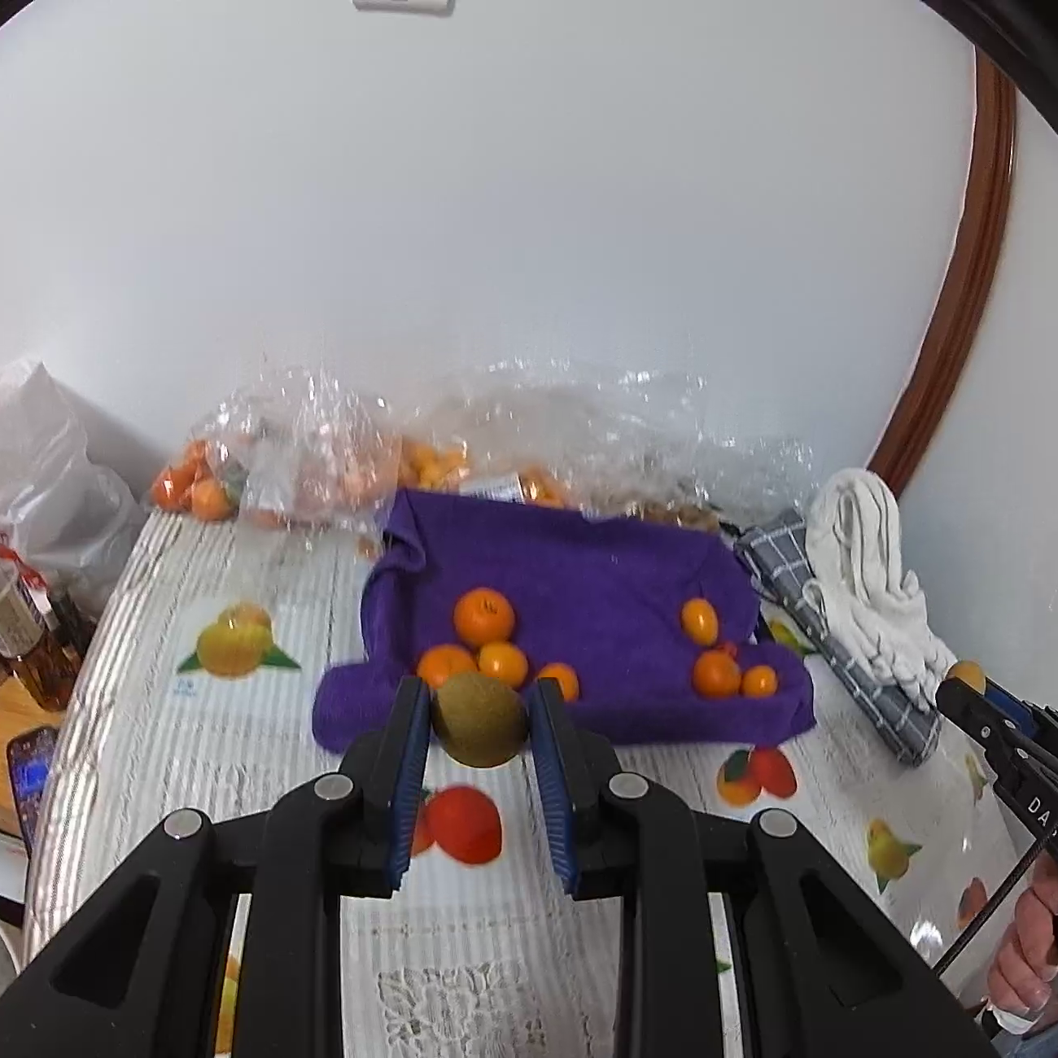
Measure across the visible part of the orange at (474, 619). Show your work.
Actual size ≈ 4.2 cm
Edges: (453, 624), (512, 610)
Size in pixels = √((512 − 453)² + (624 − 610)²) = 61 px
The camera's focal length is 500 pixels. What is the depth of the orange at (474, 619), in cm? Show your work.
Depth = focal length × actual size / size in pixels = 500 × 4.2 / 61 = 34.4 cm
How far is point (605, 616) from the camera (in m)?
0.404
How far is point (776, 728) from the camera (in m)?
0.328
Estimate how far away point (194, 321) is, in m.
0.401
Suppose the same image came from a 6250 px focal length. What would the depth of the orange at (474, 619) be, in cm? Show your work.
Depth = focal length × actual size / size in pixels = 6250 × 4.2 / 61 = 430.3 cm
